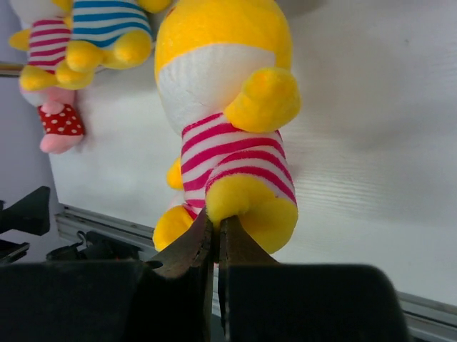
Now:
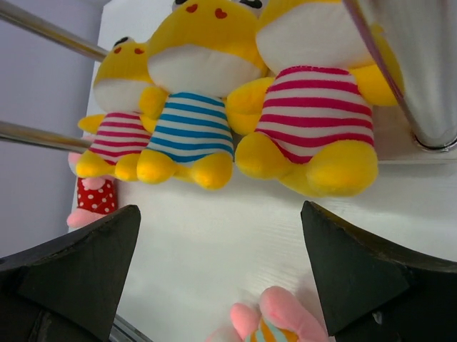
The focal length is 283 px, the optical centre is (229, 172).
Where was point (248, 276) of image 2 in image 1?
hidden
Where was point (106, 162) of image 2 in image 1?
[47, 72]
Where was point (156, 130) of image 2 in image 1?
[74, 20]
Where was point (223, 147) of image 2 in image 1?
[137, 26]
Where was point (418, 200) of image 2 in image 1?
[308, 37]
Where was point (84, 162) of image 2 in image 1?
[27, 75]
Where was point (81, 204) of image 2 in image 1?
[48, 129]
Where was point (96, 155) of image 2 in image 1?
[35, 67]
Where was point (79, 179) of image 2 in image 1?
[38, 108]
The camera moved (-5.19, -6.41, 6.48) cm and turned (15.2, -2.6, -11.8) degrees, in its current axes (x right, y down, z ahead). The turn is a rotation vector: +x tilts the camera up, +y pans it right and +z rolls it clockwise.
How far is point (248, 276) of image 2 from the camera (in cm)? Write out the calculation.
Same point in image 1: hidden, so can't triangulate
Depth ≈ 34.9 cm
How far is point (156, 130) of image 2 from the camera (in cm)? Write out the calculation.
Same point in image 1: (74, 20)
Lens distortion: small
With the camera's turn undone = (74, 20) rotated by (-15.2, 2.6, 11.8) degrees = (128, 85)
Shift in y = 85 − 130 = -45 px
Pixels from centre = 85 − 172 = -87 px
Depth = (focal length × move down − pixels from centre × move ahead) / shift = (283 × (-6.41) − (-87) × 6.48) / (-45) = (-1814.03 − (-563.76)) / (-45) = -1250.27 / (-45) = 27.8 cm
